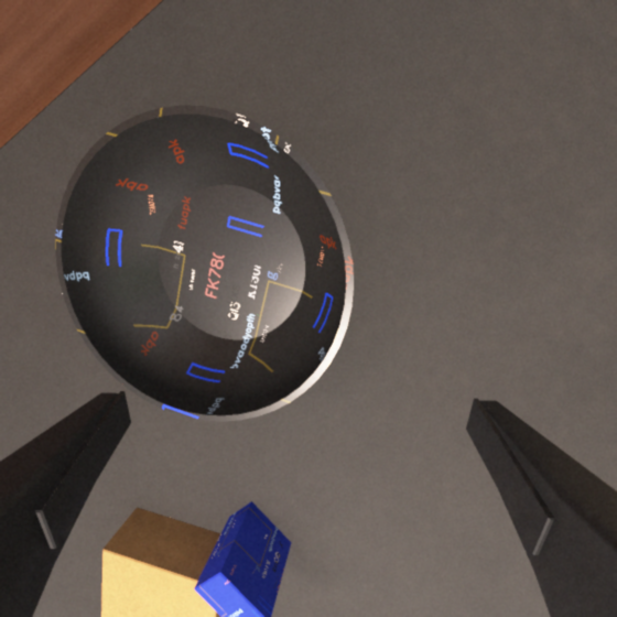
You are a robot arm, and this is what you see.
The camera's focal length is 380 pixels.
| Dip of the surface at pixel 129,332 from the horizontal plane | 58° |
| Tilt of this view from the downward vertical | 19° |
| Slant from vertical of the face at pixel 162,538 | 0° |
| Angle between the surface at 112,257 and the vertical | 37° |
